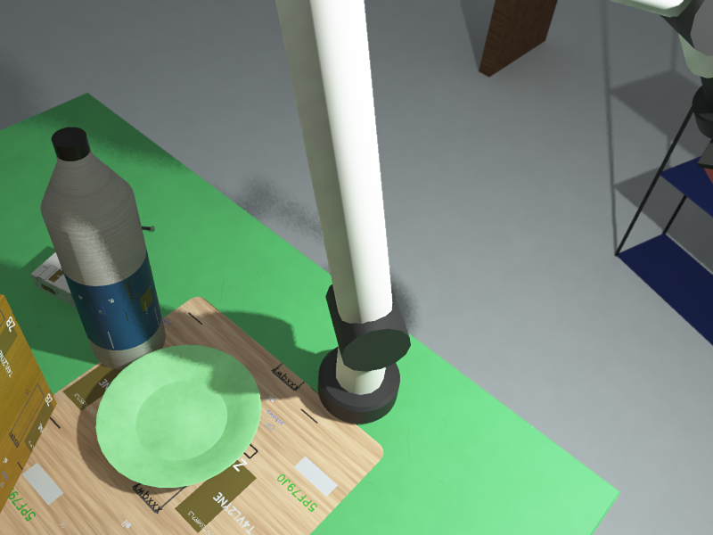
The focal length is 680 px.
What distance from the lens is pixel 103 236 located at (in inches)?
25.83

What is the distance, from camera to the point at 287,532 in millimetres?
702

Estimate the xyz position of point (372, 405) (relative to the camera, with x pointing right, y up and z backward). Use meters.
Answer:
(0.019, -0.155, -0.769)

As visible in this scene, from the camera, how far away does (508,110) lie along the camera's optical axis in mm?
2353

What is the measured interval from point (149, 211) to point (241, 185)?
1011mm

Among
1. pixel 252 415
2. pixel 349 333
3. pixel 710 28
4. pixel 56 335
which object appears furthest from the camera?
pixel 56 335

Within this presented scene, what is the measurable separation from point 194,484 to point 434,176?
1.511m

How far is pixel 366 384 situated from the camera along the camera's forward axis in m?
0.763

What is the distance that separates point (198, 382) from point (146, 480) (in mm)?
135

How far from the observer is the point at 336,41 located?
436mm

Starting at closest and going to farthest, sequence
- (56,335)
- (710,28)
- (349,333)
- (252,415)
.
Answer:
(710,28) → (349,333) → (252,415) → (56,335)

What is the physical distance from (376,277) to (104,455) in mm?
353

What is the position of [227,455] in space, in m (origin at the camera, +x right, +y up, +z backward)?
(-0.139, -0.203, -0.736)

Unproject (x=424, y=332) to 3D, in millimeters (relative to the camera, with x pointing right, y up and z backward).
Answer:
(169, -160, -1688)

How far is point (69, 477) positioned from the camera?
28.49 inches

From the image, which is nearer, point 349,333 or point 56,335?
point 349,333

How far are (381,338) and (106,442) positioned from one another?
32.0cm

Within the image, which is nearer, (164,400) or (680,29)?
(680,29)

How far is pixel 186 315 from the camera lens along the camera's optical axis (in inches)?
34.53

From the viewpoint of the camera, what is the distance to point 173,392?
2.611 ft

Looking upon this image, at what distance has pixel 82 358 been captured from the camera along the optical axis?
0.824 metres

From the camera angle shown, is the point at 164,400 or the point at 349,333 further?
the point at 164,400

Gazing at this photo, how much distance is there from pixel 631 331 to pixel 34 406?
1453 millimetres
